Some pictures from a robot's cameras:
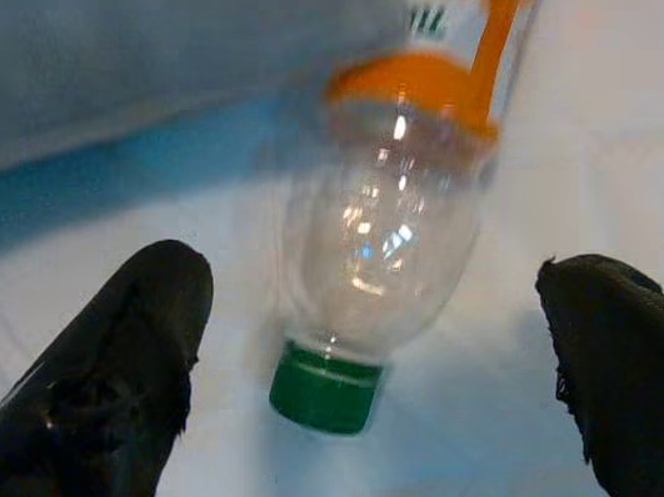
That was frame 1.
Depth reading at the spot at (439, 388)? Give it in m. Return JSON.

{"answer_m": 0.179}

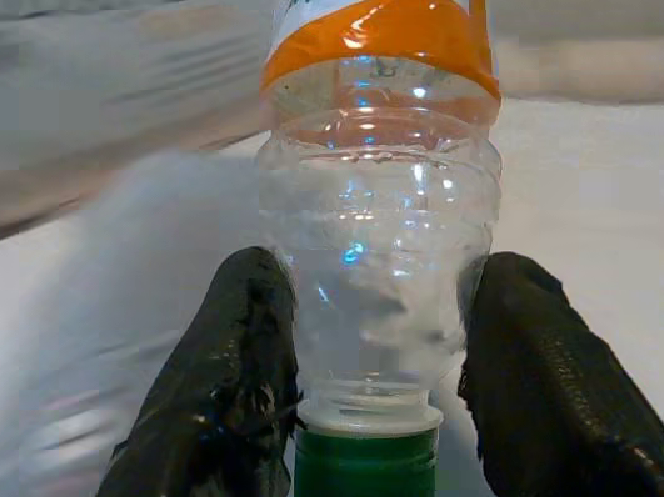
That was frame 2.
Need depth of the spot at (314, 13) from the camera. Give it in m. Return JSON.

{"answer_m": 0.087}

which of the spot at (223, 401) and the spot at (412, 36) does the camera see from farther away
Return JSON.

{"answer": "spot at (412, 36)"}

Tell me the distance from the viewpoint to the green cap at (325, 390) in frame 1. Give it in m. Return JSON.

{"answer_m": 0.162}

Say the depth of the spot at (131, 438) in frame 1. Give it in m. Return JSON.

{"answer_m": 0.067}

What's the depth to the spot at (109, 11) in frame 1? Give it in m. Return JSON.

{"answer_m": 0.122}

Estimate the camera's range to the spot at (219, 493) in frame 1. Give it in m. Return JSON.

{"answer_m": 0.195}

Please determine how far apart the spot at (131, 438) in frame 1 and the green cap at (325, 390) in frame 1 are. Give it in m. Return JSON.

{"answer_m": 0.100}

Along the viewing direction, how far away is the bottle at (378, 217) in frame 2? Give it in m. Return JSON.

{"answer_m": 0.086}

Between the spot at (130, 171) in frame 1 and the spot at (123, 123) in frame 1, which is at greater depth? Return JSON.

{"answer": "spot at (130, 171) in frame 1"}

